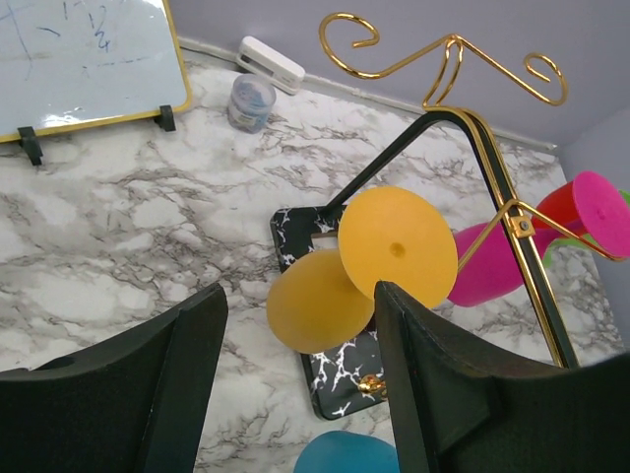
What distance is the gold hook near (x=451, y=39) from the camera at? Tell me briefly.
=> Estimated at 30.6 centimeters.
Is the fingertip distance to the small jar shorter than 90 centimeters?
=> Yes
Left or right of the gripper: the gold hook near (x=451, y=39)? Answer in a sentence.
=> For the gold hook near (x=451, y=39), it's right.
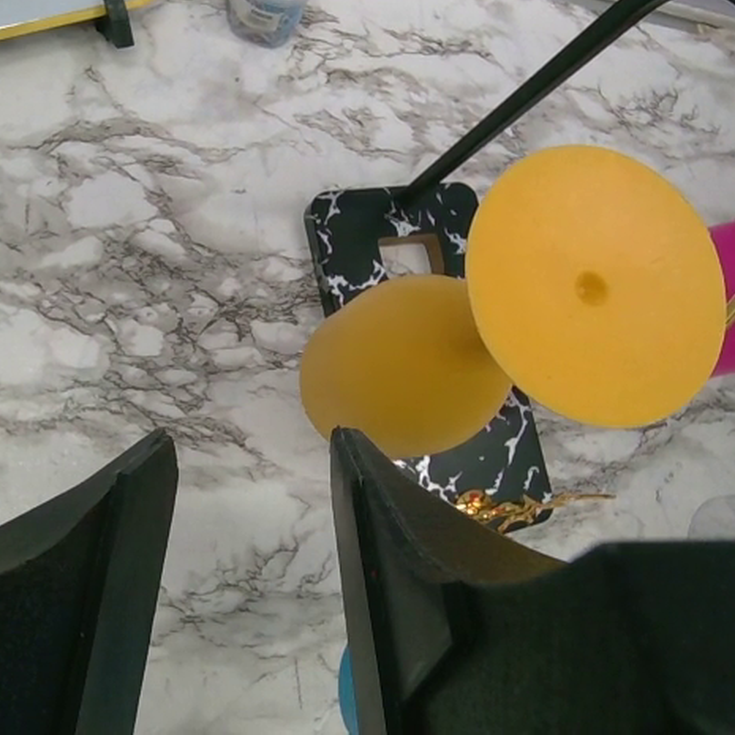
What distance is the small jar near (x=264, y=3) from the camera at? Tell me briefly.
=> Estimated at 43.2 centimeters.
